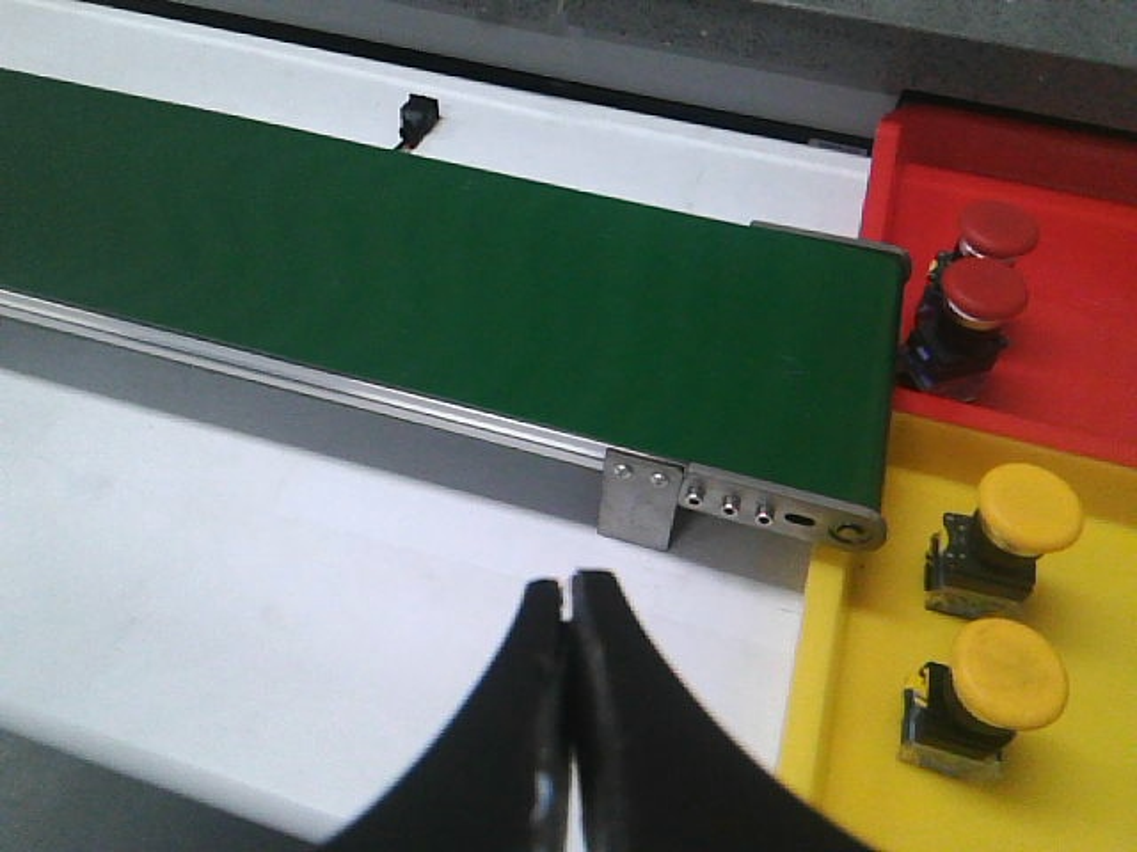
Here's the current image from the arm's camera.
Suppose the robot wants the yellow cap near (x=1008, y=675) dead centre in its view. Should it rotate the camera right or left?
right
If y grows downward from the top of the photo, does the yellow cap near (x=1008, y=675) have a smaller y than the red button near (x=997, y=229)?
no
